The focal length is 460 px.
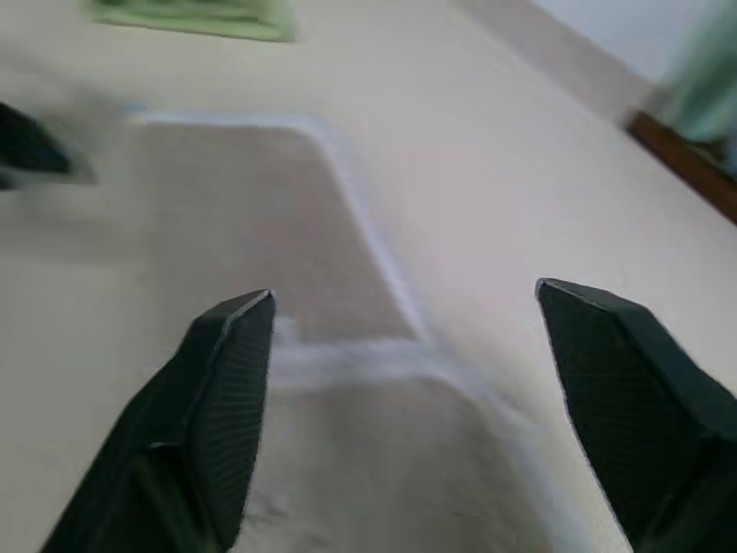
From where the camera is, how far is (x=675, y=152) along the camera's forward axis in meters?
0.42

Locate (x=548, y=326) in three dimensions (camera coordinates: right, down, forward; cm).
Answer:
(4.0, 1.1, 9.7)

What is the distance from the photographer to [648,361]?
6.4 cm

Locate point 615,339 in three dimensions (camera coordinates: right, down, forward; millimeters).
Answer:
(39, 10, 71)

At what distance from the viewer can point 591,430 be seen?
7.8cm

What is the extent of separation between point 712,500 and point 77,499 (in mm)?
78

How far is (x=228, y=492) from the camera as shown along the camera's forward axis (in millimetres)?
68

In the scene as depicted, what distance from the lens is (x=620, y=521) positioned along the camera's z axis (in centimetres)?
7.0

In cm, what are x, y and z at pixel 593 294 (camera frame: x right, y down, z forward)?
(4.3, 0.3, 8.4)

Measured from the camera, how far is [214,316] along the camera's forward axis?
79 mm

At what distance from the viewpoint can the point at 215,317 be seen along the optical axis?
0.08 m

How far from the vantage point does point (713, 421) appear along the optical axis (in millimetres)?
56

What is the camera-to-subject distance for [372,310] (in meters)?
0.20
